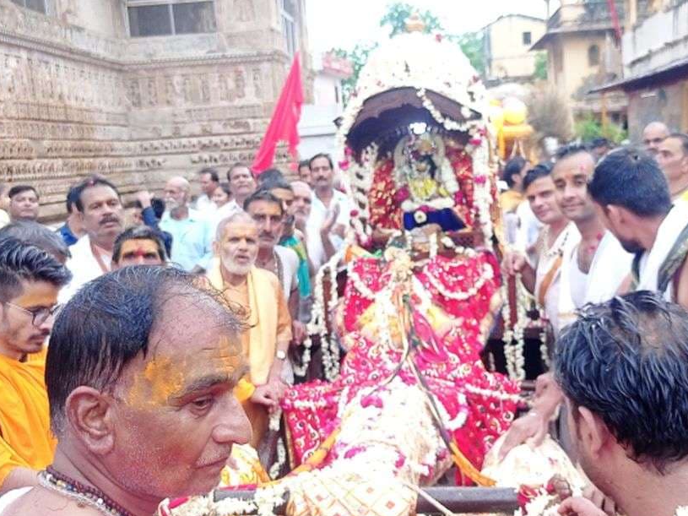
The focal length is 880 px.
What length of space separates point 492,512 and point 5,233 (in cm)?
179

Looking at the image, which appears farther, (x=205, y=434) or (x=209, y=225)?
(x=209, y=225)

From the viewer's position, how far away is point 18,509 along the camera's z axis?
138cm

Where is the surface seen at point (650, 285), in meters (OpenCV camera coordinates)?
(1.01, 0.09, 2.83)

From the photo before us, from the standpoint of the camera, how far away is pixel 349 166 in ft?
17.8

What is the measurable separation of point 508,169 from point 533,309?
4.44m

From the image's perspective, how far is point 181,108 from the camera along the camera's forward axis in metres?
14.8

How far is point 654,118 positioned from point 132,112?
1450cm

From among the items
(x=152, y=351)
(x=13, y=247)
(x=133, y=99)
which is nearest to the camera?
(x=152, y=351)

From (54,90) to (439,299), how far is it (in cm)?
894

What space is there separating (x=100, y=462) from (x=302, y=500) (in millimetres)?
1497

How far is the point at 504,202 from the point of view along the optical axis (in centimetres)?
790

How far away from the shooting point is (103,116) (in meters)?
13.9

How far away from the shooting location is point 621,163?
2.87 meters

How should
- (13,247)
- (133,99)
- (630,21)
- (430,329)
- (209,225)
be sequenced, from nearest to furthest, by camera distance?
(13,247) < (430,329) < (209,225) < (133,99) < (630,21)

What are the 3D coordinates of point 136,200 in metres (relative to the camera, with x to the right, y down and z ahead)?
(-1.96, -0.54, 8.54)

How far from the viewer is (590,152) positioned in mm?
4401

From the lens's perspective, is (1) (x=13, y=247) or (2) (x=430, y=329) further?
(2) (x=430, y=329)

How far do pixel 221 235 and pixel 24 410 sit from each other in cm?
192

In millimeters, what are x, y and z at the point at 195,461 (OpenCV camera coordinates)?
(-228, 315, 1368)

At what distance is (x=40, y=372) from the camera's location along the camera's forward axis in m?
2.86

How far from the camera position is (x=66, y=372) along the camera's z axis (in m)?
1.37

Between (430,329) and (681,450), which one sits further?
(430,329)
